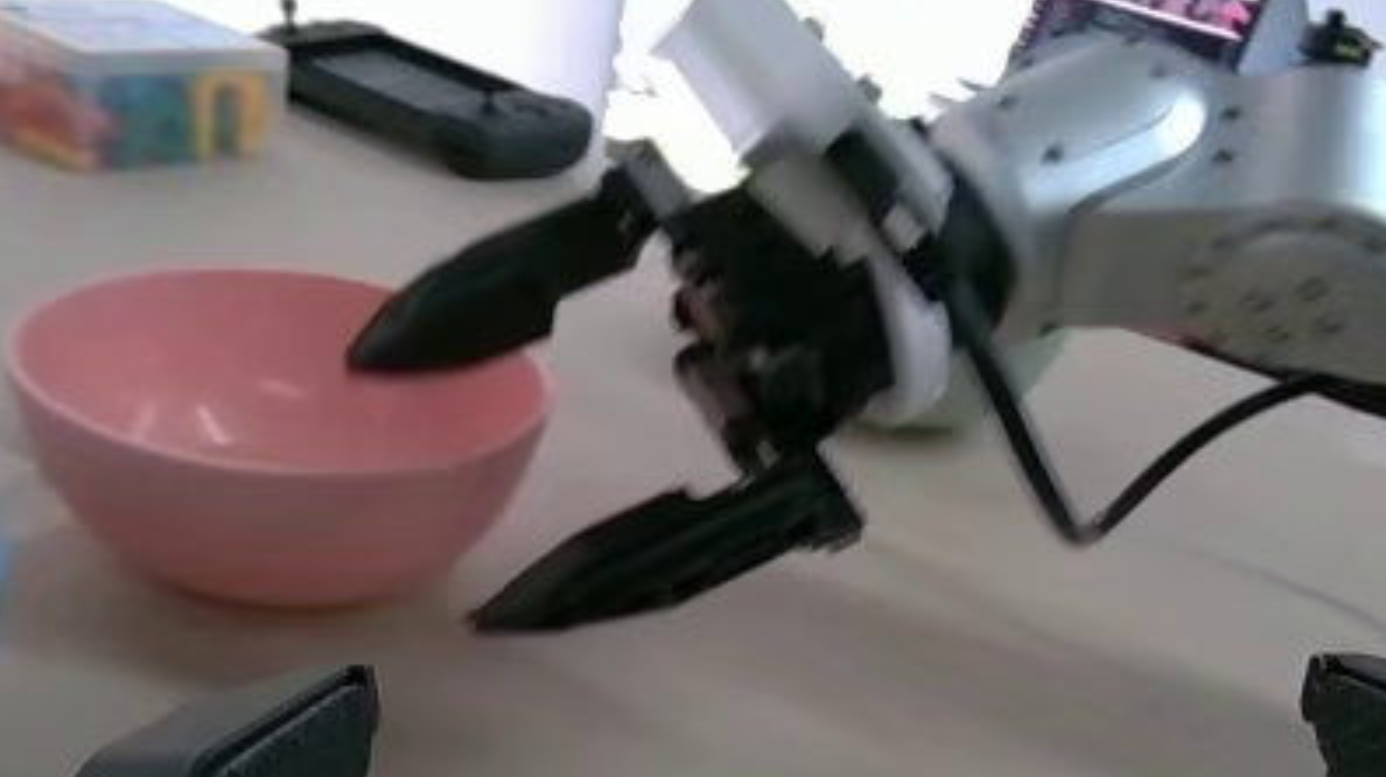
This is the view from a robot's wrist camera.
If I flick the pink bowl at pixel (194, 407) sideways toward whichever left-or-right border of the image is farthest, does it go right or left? right
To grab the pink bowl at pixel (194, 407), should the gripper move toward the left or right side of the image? left
